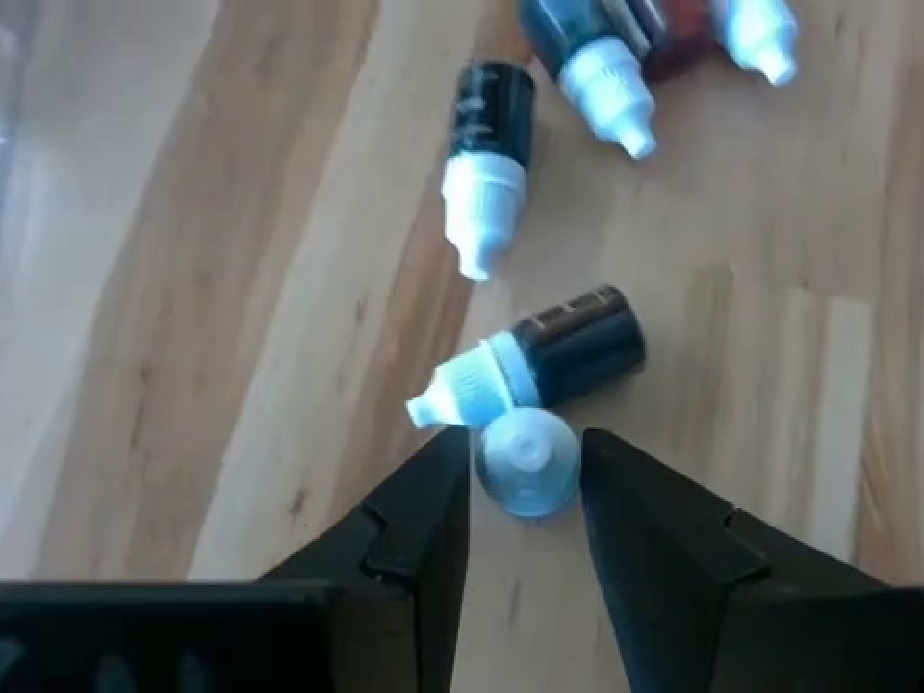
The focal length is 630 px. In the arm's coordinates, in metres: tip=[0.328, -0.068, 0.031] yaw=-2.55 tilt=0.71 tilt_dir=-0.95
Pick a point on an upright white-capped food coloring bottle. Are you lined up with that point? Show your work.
Upright white-capped food coloring bottle: at (528, 462)
Spot straight below the gripper: (535, 460)
Error right in the image ≈ -0.001 m
Error up in the image ≈ -0.001 m
Image right, in the arm's axes = (cos(yaw), sin(yaw)) = (cos(-2.55), sin(-2.55)) = (-0.830, -0.558)
Image up, in the arm's axes = (-sin(yaw), cos(yaw)) = (0.558, -0.830)
Move = error right × image right + error up × image up = -0.001 × (-0.830, -0.558) + (-0.001) × (0.558, -0.830) = (0.000, 0.001) m
Goal = tip + move = (0.328, -0.068) + (0.000, 0.001) = (0.328, -0.067) m
Distance to move = √(0.000² + 0.001²) = 0.001 m
Lined up (within 0.02 m)? 0.001 < 0.02, so yes
